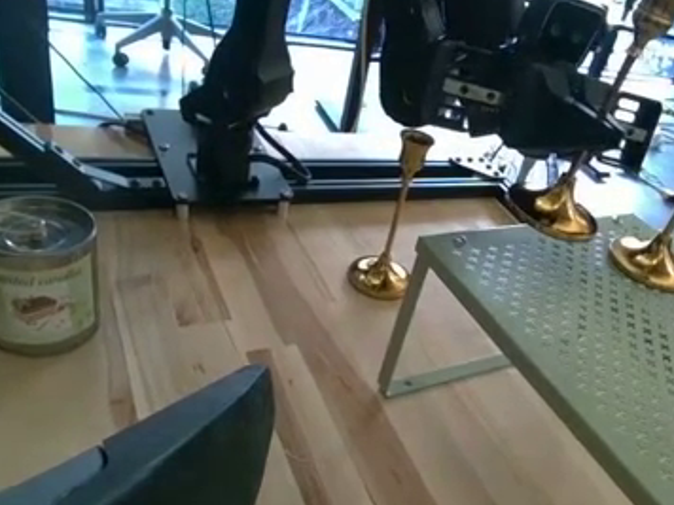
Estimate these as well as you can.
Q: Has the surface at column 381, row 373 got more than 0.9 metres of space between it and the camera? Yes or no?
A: no
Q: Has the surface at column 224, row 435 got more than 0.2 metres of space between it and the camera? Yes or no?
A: no
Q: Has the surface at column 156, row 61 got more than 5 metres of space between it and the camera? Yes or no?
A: no
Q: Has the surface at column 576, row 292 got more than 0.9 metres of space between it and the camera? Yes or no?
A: no
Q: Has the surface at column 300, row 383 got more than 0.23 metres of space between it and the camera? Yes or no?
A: yes
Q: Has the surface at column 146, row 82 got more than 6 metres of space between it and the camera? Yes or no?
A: no
